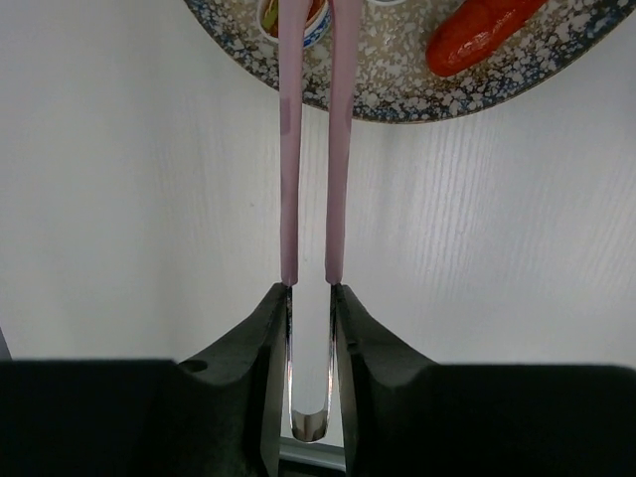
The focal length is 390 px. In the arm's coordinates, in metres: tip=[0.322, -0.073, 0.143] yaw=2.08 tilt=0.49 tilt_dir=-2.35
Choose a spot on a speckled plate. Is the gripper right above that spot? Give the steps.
Speckled plate: pixel (398, 89)
Going straight down, the gripper lands at: (343, 202)
Offset right in the picture ≈ 0.031 m
Offset up in the picture ≈ 0.071 m
Picture right, in the arm's axes = (cos(yaw), sin(yaw)) = (cos(2.08), sin(2.08)) = (-0.487, 0.873)
Picture up, in the arm's axes = (-sin(yaw), cos(yaw)) = (-0.873, -0.487)
Move = offset right * picture right + offset up * picture up = 0.031 * (-0.487, 0.873) + 0.071 * (-0.873, -0.487) = (-0.077, -0.008) m
Goal = tip + move = (0.322, -0.073) + (-0.077, -0.008) = (0.245, -0.081) m
Length of the move = sqrt((-0.077)^2 + (-0.008)^2) = 0.077 m
Lined up (within 0.02 m)? 0.077 >= 0.02, so no
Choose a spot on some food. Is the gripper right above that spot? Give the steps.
Food: pixel (475, 30)
Going straight down, the gripper lands at: (343, 202)
Offset right in the picture ≈ 0.064 m
Offset up in the picture ≈ 0.100 m
Picture right, in the arm's axes = (cos(yaw), sin(yaw)) = (cos(2.08), sin(2.08)) = (-0.487, 0.873)
Picture up, in the arm's axes = (-sin(yaw), cos(yaw)) = (-0.873, -0.487)
Move = offset right * picture right + offset up * picture up = 0.064 * (-0.487, 0.873) + 0.100 * (-0.873, -0.487) = (-0.118, 0.007) m
Goal = tip + move = (0.322, -0.073) + (-0.118, 0.007) = (0.204, -0.066) m
Length of the move = sqrt((-0.118)^2 + 0.007^2) = 0.118 m
Lined up (within 0.02 m)? 0.118 >= 0.02, so no
